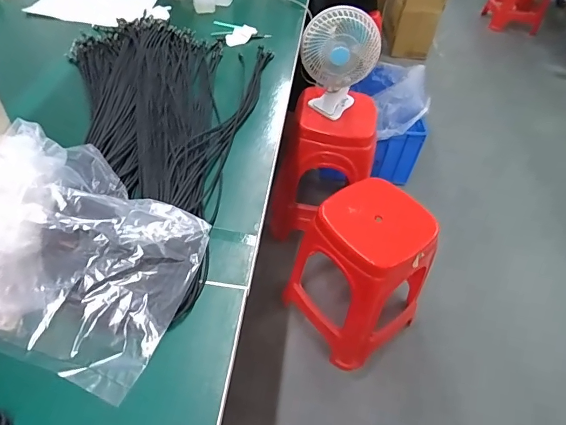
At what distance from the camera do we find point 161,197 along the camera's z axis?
59.1 cm

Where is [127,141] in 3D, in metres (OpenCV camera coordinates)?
(-0.260, -0.118, 0.671)

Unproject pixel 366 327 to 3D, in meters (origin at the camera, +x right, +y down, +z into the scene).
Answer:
(0.237, 0.325, 1.129)

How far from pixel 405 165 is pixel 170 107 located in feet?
3.98

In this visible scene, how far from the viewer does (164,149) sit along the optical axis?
0.66 m

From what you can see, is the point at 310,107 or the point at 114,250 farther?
the point at 310,107

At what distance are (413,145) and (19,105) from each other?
1.36 metres

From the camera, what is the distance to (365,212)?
42.25 inches

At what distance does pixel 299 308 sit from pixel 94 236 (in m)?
0.92

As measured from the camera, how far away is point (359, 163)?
4.229 feet

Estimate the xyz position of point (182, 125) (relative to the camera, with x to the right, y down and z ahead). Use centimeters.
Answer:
(-18.0, -15.6, 71.6)

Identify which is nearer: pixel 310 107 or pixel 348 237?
pixel 348 237

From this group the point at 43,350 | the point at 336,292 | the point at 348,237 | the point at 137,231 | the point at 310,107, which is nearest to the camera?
the point at 43,350

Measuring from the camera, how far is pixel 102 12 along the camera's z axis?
104.4cm

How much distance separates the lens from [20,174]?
18.07 inches

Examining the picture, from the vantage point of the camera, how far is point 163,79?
30.84 inches

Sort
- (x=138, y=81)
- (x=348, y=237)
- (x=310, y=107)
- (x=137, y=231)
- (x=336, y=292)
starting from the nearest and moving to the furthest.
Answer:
(x=137, y=231) < (x=138, y=81) < (x=348, y=237) < (x=310, y=107) < (x=336, y=292)

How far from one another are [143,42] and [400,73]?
4.307 feet

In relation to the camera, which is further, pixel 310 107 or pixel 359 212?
pixel 310 107

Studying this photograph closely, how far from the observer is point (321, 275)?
1493 mm

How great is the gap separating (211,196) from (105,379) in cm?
30.5

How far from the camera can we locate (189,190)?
61.2cm

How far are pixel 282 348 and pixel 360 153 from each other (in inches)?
26.33
